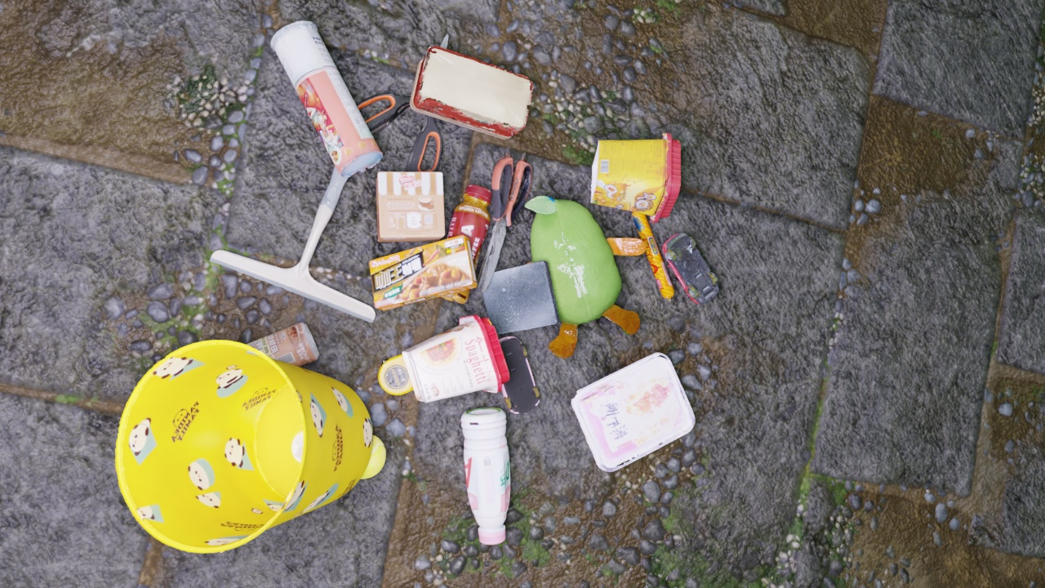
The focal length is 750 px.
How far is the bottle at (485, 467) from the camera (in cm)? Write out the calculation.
Edges: (482, 407), (493, 545)
Actual size ~ 20.7 cm
Size in the image = sqrt((493 - 482)**2 + (545 - 407)**2) = 138 px
Distance = focal length * actual size / size in the image = 750 * 20.7 / 138 = 112.5 cm
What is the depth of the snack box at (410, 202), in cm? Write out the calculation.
Edges: (410, 171), (410, 242)
Actual size ~ 10.4 cm
Size in the image = 242 - 171 = 71 px
Distance = focal length * actual size / size in the image = 750 * 10.4 / 71 = 109.9 cm
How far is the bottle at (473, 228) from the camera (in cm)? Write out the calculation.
Edges: (471, 184), (475, 264)
Actual size ~ 12.0 cm
Size in the image = sqrt((475 - 471)**2 + (264 - 184)**2) = 80 px
Distance = focal length * actual size / size in the image = 750 * 12.0 / 80 = 112.5 cm
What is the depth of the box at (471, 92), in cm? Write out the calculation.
Edges: (415, 75), (528, 112)
Actual size ~ 17.6 cm
Size in the image = sqrt((528 - 415)**2 + (112 - 75)**2) = 119 px
Distance = focal length * actual size / size in the image = 750 * 17.6 / 119 = 110.9 cm
